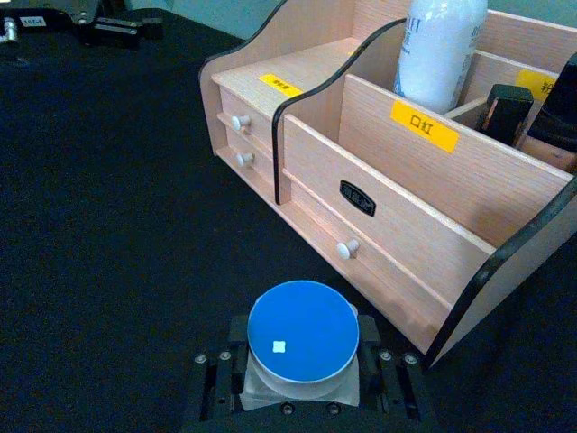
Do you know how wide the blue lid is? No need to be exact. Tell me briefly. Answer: Around 4 centimetres across.
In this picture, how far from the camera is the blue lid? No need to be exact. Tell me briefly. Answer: Looks like 14 centimetres.
